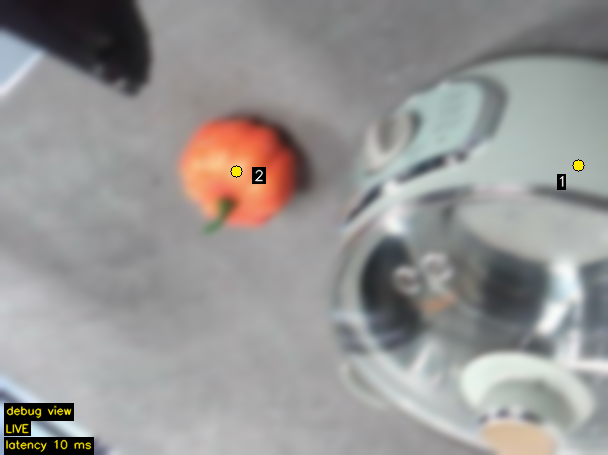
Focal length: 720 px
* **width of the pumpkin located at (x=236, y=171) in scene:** 0.083 metres.
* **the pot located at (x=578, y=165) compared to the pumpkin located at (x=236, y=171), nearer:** The pot.
